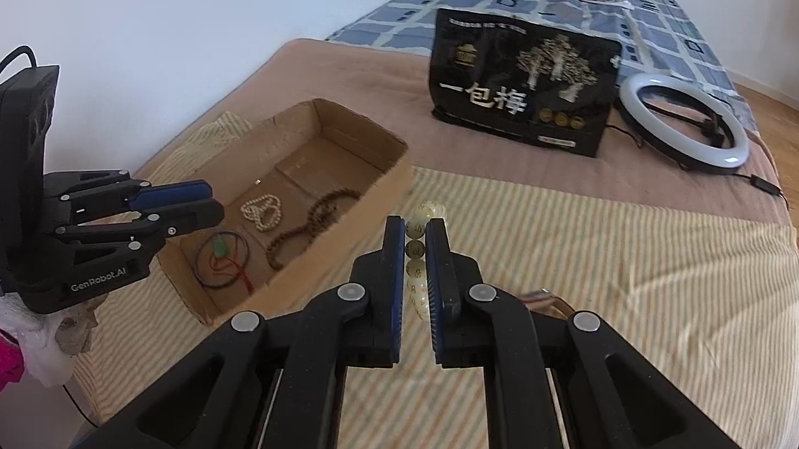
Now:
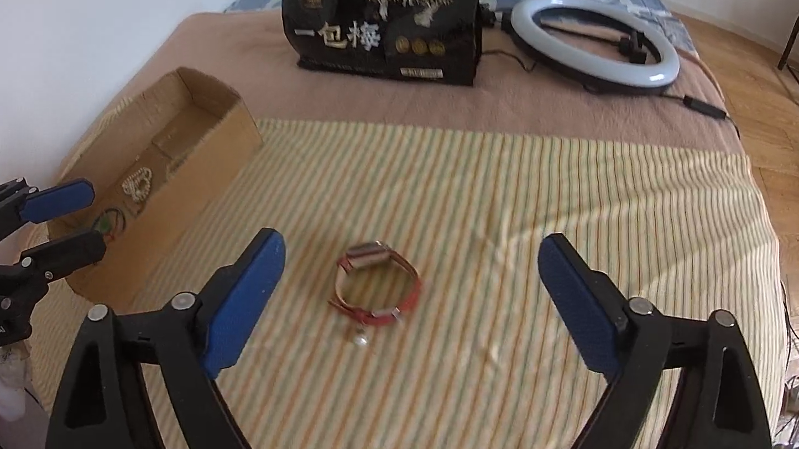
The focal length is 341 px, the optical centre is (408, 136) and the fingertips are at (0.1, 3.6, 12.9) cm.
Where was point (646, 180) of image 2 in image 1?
[724, 246]
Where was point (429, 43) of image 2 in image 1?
[570, 118]
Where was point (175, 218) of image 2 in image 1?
[329, 256]
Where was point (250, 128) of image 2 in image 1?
[408, 175]
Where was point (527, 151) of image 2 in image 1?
[643, 219]
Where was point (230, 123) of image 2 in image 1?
[397, 170]
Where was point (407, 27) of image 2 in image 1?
[552, 100]
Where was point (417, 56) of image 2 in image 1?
[557, 127]
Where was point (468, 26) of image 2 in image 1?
[603, 105]
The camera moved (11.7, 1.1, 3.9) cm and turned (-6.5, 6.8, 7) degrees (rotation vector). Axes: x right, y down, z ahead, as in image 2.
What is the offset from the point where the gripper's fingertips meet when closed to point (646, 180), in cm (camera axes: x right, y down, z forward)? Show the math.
Match in image 1: (724, 246)
Lens distortion: too large to triangulate
Estimated depth ≈ 25.6 cm
Right of the camera ≈ 21.9 cm
Down from the camera ≈ 4.0 cm
From the fingertips = (right, down, depth) - fingertips = (21.9, 4.0, 25.6) - (0.1, 3.6, 12.9) = (21.8, 0.4, 12.7) cm
Between the fingers? no
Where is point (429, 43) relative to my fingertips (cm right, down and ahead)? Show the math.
Match in image 1: (570, 118)
Lens distortion: too large to triangulate
Estimated depth ≈ 34.6 cm
Right of the camera ≈ 2.2 cm
Down from the camera ≈ -9.7 cm
From the fingertips = (right, down, depth) - fingertips = (2.2, -9.7, 34.6) - (0.1, 3.6, 12.9) = (2.1, -13.3, 21.7) cm
Between the fingers? no
